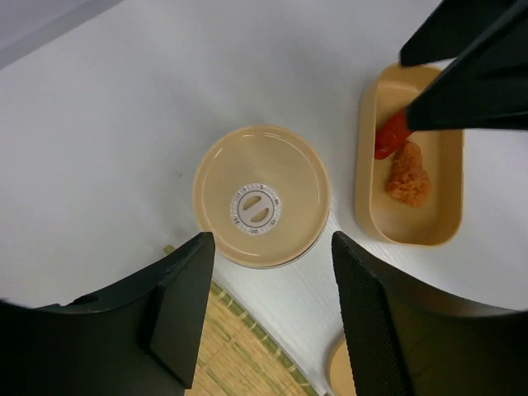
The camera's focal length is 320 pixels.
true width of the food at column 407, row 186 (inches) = 1.5
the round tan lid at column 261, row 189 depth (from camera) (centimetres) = 26.3
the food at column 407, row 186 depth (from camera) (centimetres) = 32.4
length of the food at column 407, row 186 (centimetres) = 5.9
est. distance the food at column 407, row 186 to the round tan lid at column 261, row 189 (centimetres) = 15.9
